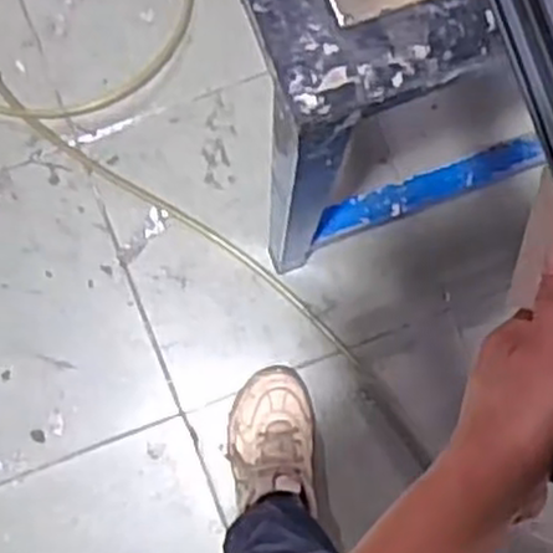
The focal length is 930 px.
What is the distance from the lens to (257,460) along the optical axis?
3.873 ft

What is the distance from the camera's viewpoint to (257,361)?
128.0 centimetres

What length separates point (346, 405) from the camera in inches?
50.21

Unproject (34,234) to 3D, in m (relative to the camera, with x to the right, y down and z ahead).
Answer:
(-0.325, -0.054, 1.278)

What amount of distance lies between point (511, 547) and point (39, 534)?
0.64 meters

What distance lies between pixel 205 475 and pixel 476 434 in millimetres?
869

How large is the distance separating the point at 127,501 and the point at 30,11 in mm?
678

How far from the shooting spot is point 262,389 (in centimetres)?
123.4

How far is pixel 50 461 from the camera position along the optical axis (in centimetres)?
124.7

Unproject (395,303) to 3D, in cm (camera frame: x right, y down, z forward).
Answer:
(16.7, 4.0, 128.9)

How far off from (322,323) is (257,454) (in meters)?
0.21

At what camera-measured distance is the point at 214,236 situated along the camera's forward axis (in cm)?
128.3

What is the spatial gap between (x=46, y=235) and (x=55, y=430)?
0.866ft

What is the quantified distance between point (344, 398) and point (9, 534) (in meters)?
0.49

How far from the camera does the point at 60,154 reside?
129.1 centimetres

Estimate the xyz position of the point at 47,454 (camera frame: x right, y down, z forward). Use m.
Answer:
(-0.308, 0.241, 1.252)

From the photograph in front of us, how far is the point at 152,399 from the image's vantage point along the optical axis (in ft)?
4.18

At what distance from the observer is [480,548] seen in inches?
16.65
